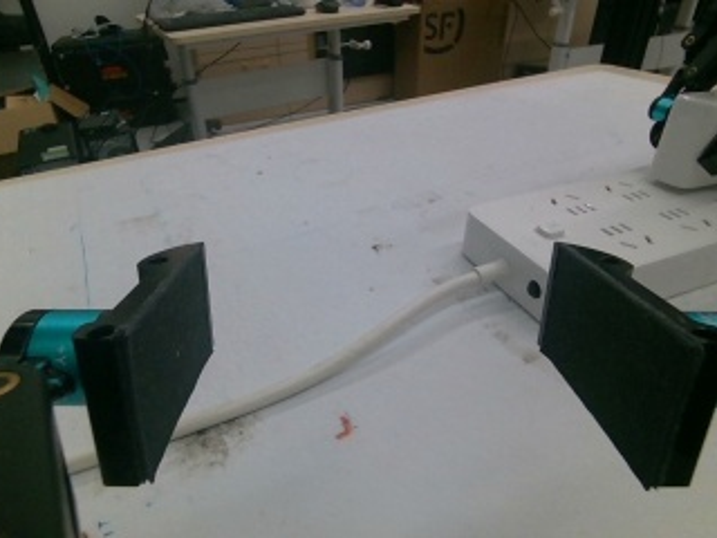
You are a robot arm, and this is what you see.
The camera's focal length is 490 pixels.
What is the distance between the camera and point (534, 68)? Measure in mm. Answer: 2709 mm
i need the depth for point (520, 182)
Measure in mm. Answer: 384 mm
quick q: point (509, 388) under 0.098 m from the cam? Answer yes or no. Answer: No
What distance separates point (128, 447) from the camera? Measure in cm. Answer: 7.0 cm
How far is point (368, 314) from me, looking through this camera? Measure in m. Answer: 0.258 m
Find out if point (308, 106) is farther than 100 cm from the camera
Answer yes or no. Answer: Yes
